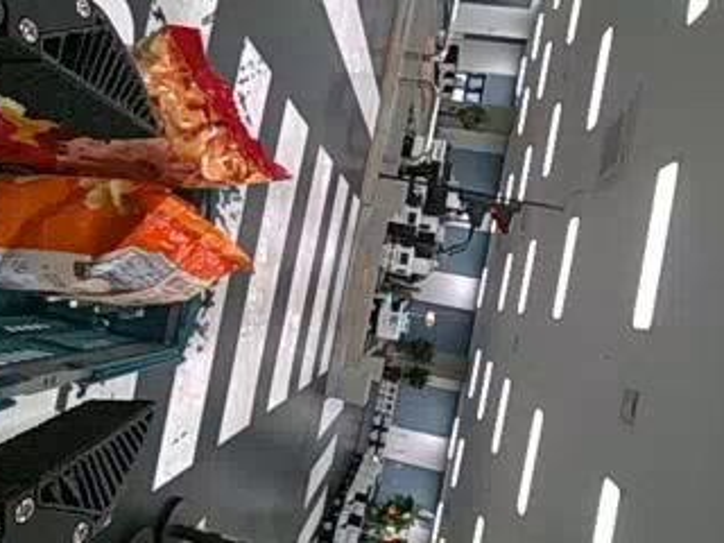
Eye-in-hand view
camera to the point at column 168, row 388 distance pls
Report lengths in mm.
2269
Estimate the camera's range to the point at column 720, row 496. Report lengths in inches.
99.8
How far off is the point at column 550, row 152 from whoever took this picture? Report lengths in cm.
855.1
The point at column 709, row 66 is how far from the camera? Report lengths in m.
3.561
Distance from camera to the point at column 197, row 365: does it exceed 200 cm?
yes
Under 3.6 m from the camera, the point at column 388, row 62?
no
